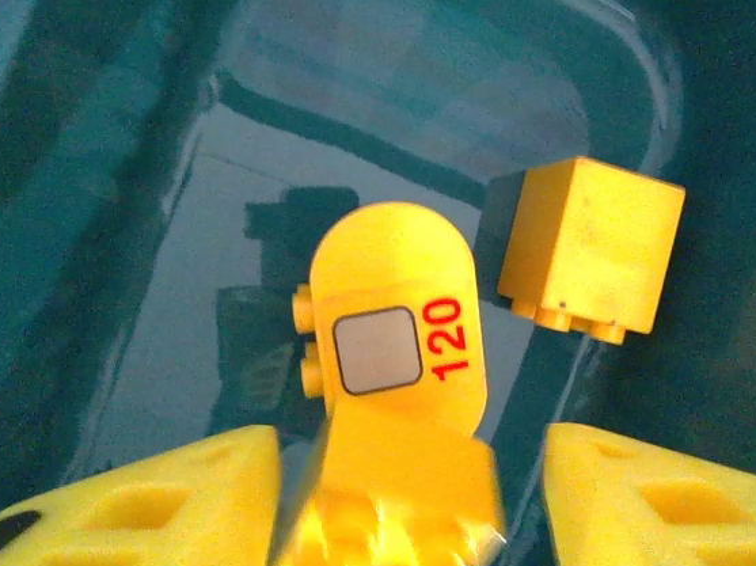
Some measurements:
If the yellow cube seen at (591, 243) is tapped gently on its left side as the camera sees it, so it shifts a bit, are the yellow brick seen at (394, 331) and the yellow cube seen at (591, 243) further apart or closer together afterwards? further apart
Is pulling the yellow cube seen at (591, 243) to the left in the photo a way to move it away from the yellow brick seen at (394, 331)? no
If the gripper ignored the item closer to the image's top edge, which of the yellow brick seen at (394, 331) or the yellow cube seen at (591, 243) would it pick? the yellow brick
